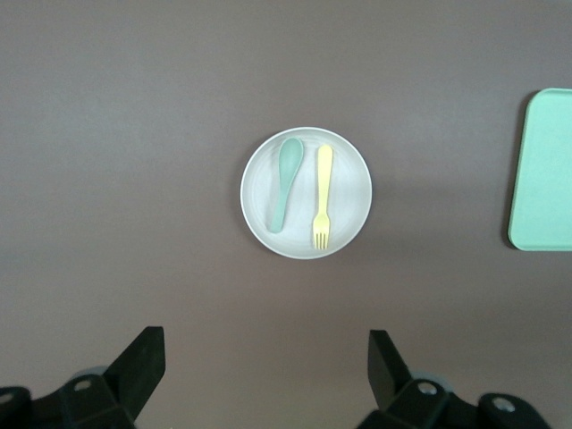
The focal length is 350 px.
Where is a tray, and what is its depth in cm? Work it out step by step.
Position in the image: (544, 171)
Opposite edges: (539, 91), (539, 250)
Size in pixels = 250 - 91 = 159 px
Actual size ≈ 26.4 cm
Depth = focal length * actual size / size in pixels = 350 * 26.4 / 159 = 58.1 cm
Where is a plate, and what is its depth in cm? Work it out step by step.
Position in the image: (348, 191)
Opposite edges: (240, 189), (371, 197)
Size in pixels = sqrt((371 - 240)^2 + (197 - 189)^2) = 131 px
Actual size ≈ 20.0 cm
Depth = focal length * actual size / size in pixels = 350 * 20.0 / 131 = 53.4 cm
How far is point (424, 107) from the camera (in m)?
0.539
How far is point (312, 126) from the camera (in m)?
0.528
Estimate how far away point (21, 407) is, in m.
0.098
